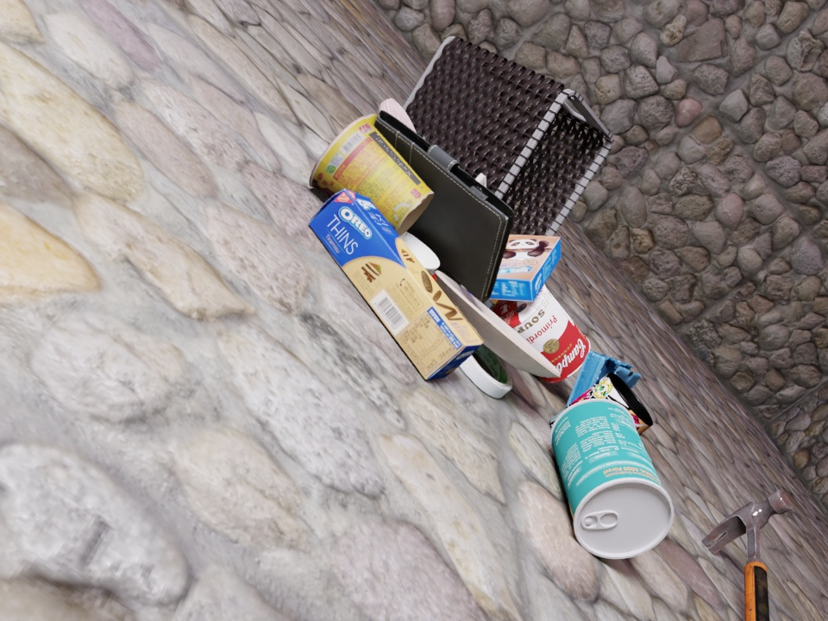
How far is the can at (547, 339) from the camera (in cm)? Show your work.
Opposite edges: (504, 300), (561, 381)
Real size ≈ 13.3 cm
Apparent size = sqrt((561 - 504)^2 + (381 - 300)^2) = 99 px
Focal length ≈ 790 px
Distance = focal length * real size / apparent size = 790 * 13.3 / 99 = 106.1 cm
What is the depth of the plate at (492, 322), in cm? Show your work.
Opposite edges: (435, 273), (557, 377)
Real size ≈ 18.6 cm
Apparent size = sqrt((557 - 435)^2 + (377 - 273)^2) = 160 px
Distance = focal length * real size / apparent size = 790 * 18.6 / 160 = 91.8 cm
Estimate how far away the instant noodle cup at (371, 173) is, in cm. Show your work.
Opposite edges: (332, 141), (425, 208)
Real size ≈ 12.8 cm
Apparent size = sqrt((425 - 332)^2 + (208 - 141)^2) = 115 px
Distance = focal length * real size / apparent size = 790 * 12.8 / 115 = 87.9 cm
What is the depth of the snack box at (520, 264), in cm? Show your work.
Opposite edges: (481, 297), (559, 238)
Real size ≈ 13.0 cm
Apparent size = sqrt((559 - 481)^2 + (297 - 238)^2) = 98 px
Distance = focal length * real size / apparent size = 790 * 13.0 / 98 = 104.8 cm
